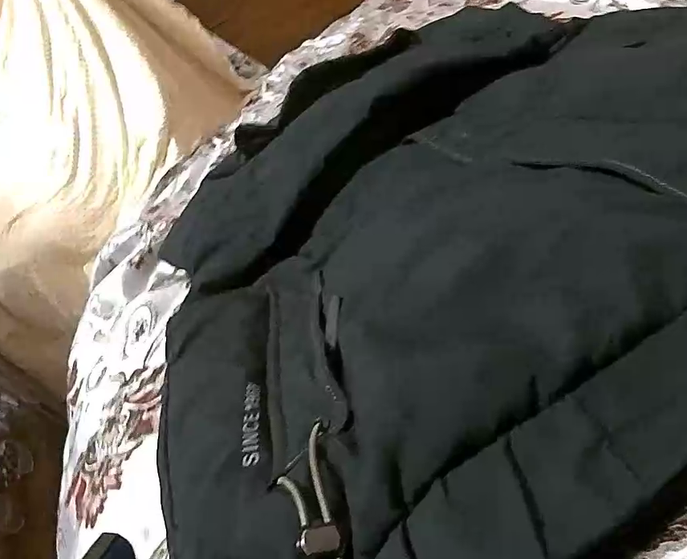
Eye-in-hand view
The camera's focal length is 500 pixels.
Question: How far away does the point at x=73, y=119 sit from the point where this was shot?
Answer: Approx. 50.9 inches.

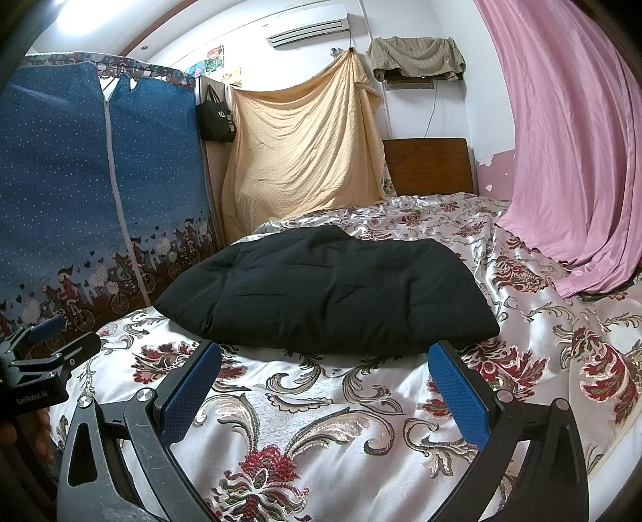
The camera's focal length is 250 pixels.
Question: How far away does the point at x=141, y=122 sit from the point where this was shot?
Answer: Approx. 32.1 inches.

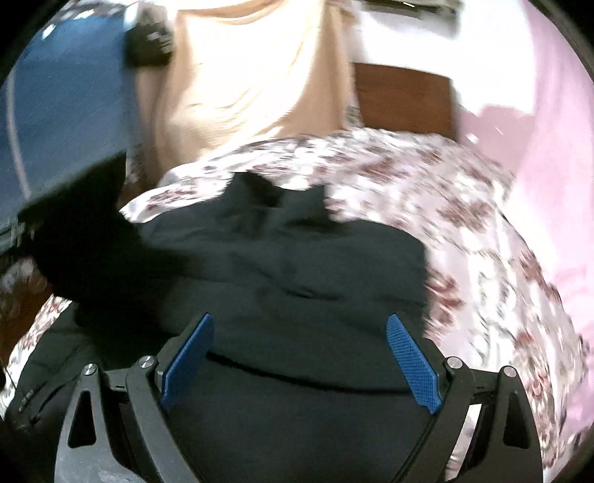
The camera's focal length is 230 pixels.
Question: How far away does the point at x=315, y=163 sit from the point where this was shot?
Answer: Approx. 28.5 inches.

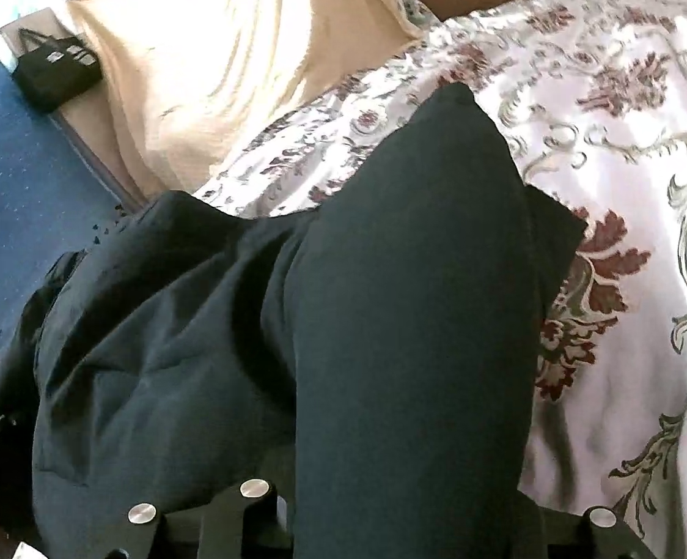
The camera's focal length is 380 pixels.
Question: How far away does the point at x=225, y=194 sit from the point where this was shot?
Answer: Approx. 27.8 inches.

